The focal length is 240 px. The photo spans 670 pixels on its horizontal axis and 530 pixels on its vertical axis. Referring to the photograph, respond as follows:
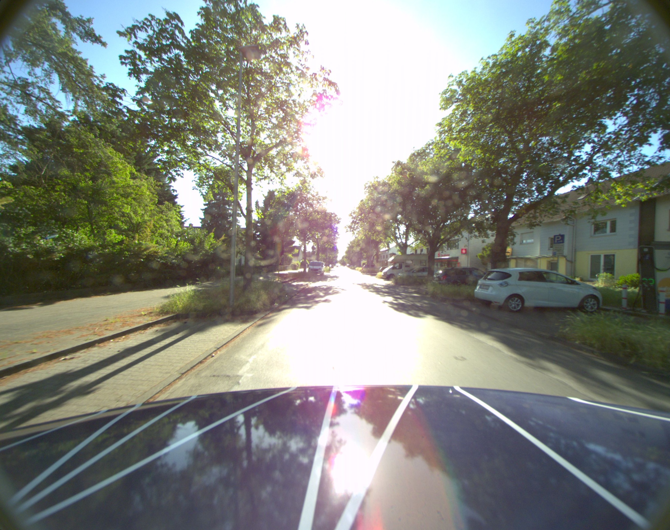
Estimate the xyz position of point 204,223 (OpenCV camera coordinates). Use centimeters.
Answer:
(-1933, -648, 3455)

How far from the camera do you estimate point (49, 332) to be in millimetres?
4830

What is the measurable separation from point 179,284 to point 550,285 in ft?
56.7

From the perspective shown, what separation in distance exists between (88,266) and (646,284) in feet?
63.9

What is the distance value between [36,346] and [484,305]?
12537 mm

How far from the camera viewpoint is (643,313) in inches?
312

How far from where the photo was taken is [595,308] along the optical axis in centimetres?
814

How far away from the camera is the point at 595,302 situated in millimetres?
8064

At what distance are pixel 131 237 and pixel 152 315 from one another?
8.00 meters

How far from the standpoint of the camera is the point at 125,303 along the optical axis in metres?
8.10

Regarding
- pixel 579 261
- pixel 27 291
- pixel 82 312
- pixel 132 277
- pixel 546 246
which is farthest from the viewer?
pixel 546 246

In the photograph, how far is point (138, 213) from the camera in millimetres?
11698

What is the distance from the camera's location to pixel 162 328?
575 centimetres

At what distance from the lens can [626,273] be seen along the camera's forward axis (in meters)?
18.1

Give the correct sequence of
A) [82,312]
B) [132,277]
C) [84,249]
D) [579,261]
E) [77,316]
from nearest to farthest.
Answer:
1. [77,316]
2. [82,312]
3. [84,249]
4. [132,277]
5. [579,261]

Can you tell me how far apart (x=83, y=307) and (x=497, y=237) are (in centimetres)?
1644

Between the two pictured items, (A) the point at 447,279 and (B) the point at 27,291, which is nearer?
(B) the point at 27,291

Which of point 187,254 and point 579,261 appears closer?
point 187,254

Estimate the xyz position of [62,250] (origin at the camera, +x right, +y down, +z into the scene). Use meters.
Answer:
(-8.98, -0.56, 7.72)

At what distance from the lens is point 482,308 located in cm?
960

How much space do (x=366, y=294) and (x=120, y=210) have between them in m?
11.8

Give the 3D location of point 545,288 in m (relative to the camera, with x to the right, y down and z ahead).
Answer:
(7.25, 0.72, 8.15)
